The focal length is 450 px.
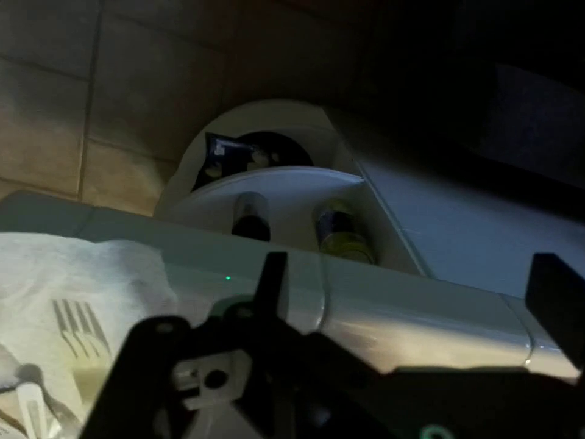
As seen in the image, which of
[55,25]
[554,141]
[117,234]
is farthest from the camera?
[55,25]

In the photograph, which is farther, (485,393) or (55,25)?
(55,25)

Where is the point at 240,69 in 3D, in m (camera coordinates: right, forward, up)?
(-0.127, 1.115, 0.369)

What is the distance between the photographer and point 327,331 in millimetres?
289

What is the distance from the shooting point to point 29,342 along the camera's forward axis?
27.7 centimetres

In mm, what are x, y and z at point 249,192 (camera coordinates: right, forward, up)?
(-56, 595, 36)

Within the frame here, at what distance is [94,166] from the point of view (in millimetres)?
1204

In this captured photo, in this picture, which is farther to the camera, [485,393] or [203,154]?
[203,154]

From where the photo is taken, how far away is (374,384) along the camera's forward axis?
8.2 cm

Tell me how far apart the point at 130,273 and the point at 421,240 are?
293mm

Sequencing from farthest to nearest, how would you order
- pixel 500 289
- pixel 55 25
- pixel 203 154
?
pixel 55 25 → pixel 203 154 → pixel 500 289

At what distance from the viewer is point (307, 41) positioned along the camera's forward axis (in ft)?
3.603

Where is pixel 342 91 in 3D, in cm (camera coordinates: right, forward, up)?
(12.8, 114.2, 32.8)

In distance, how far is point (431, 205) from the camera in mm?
570

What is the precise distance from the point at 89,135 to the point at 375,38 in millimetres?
759

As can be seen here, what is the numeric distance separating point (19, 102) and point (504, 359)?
1214 millimetres

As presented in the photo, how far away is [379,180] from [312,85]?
602mm

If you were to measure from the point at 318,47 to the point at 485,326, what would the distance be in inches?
37.16

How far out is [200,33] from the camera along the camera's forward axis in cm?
107.9

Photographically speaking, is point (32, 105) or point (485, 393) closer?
point (485, 393)

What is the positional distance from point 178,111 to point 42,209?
3.013ft

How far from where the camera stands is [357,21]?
1.088 metres

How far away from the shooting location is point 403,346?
30.0 cm
